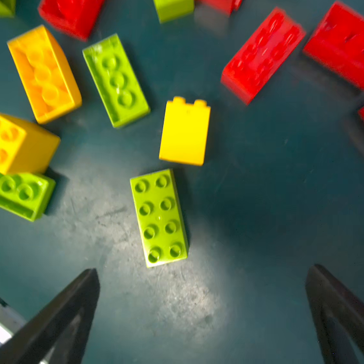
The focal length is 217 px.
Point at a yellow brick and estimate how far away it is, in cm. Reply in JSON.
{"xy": [184, 131], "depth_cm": 15.6}
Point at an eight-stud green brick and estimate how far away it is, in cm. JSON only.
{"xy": [158, 216], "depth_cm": 16.3}
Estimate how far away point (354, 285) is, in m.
0.176
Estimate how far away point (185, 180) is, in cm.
18.4
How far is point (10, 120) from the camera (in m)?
0.154
